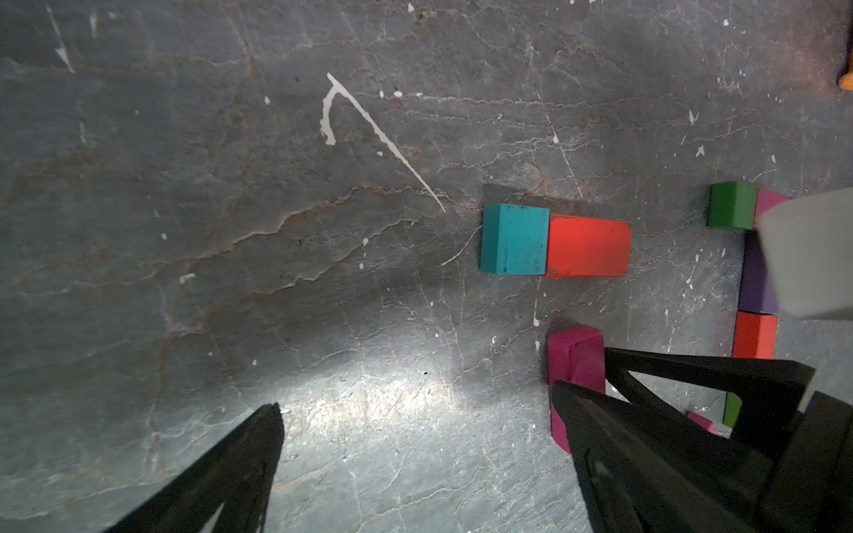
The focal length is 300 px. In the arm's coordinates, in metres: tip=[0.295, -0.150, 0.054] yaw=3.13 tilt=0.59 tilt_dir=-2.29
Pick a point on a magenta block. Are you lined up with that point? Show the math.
Magenta block: at (574, 364)
Where the gripper would land: (388, 372)
Offset right in the picture ≈ 0.100 m
Offset up in the picture ≈ -0.008 m (measured in the arm's xy plane; from this camera angle, the point appears above the landing spot)
Picture right, in the arm's axes = (cos(yaw), sin(yaw)) = (cos(3.13), sin(3.13)) = (-1.000, 0.012)
Picture up, in the arm's axes = (-sin(yaw), cos(yaw)) = (-0.012, -1.000)
Move = offset right × picture right + offset up × picture up = 0.100 × (-1.000, 0.012) + (-0.008) × (-0.012, -1.000) = (-0.100, 0.009) m
New position = tip + move = (0.295, -0.150) + (-0.100, 0.009) = (0.195, -0.141) m
Distance to move = √((-0.100)² + 0.009²) = 0.100 m
Lined up (within 0.02 m)? 0.100 ≥ 0.02, so no
